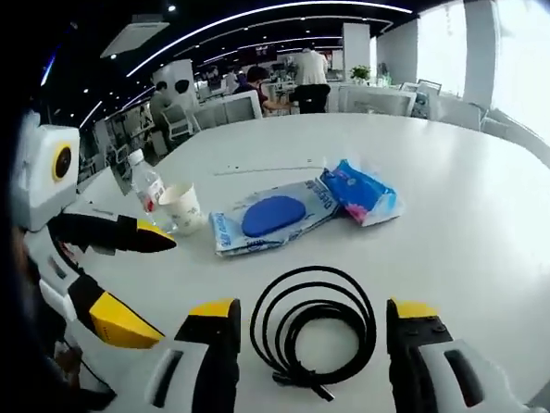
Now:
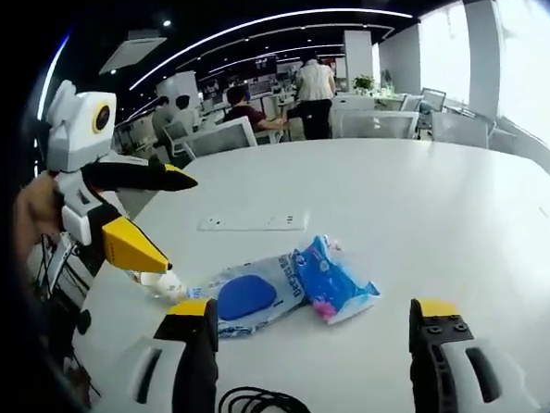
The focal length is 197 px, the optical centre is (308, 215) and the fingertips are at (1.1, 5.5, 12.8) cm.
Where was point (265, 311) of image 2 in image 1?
[296, 224]
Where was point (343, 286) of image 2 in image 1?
[372, 191]
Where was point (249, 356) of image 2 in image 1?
[283, 266]
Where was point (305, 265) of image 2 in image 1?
[335, 179]
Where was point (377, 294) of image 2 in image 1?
[401, 205]
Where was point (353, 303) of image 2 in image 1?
[384, 203]
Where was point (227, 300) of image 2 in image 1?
[254, 218]
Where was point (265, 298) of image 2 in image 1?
[295, 213]
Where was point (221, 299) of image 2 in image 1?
[248, 218]
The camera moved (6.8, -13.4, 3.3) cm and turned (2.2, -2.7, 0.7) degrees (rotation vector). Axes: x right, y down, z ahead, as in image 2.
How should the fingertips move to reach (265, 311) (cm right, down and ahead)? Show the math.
Same point in image 1: (296, 224)
Lens distortion: too large to triangulate
Depth by eye: about 29.4 cm
Right of the camera: about -7.2 cm
Down from the camera: about 16.0 cm
From the fingertips = (right, down, depth) - fingertips = (-7.2, 16.0, 29.4) - (1.1, 5.5, 12.8) = (-8.3, 10.5, 16.6) cm
Between the fingers? no
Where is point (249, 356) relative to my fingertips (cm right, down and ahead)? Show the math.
Same point in image 1: (283, 266)
Lens distortion: too large to triangulate
Depth by eye: about 23.7 cm
Right of the camera: about -9.2 cm
Down from the camera: about 22.0 cm
From the fingertips = (right, down, depth) - fingertips = (-9.2, 22.0, 23.7) - (1.1, 5.5, 12.8) = (-10.3, 16.5, 10.9) cm
Between the fingers? no
